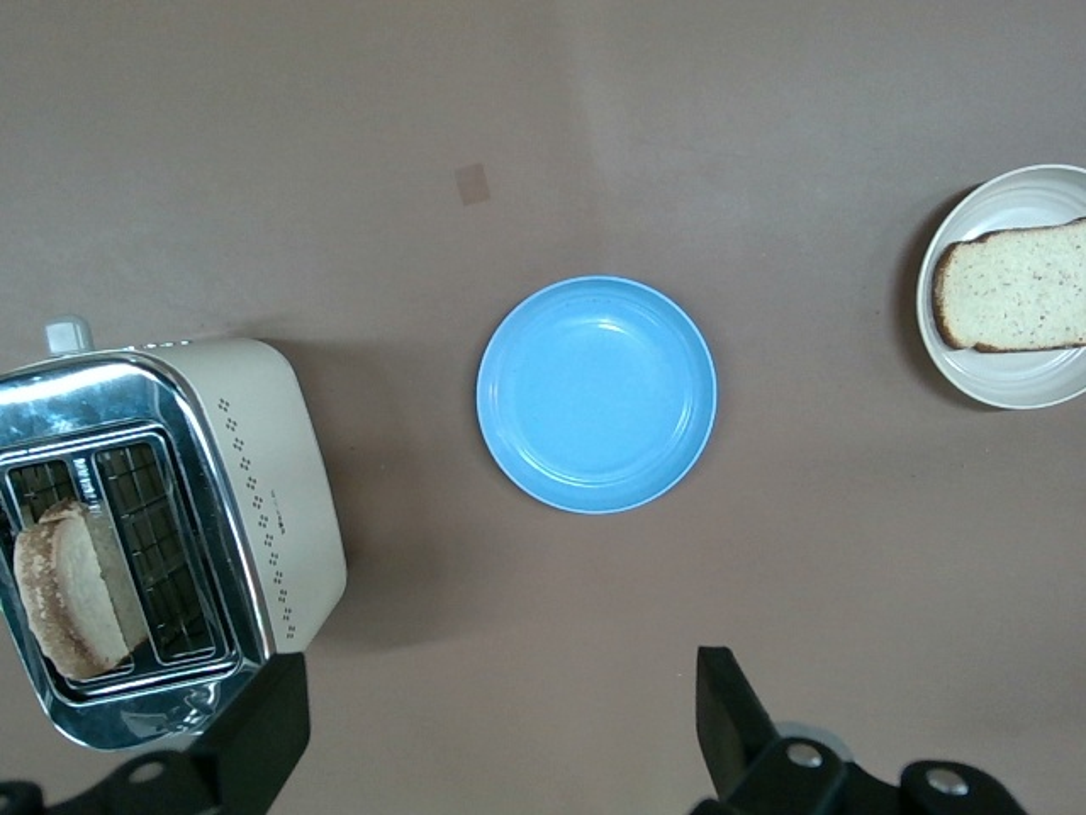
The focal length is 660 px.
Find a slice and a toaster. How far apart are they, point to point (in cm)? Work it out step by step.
Slice: at (1012, 284), depth ~ 54.4 cm
Toaster: at (182, 442), depth ~ 38.5 cm
Gap in the image plane ~ 61.5 cm
Depth gap = 54.4 - 38.5 = 15.9 cm
Distance = sqrt(gap in the image plane**2 + depth gap**2) = sqrt(61.5**2 + 15.9**2) = 63.5 cm
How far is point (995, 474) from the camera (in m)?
0.587
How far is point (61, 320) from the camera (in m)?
0.547
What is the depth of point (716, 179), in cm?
54.1
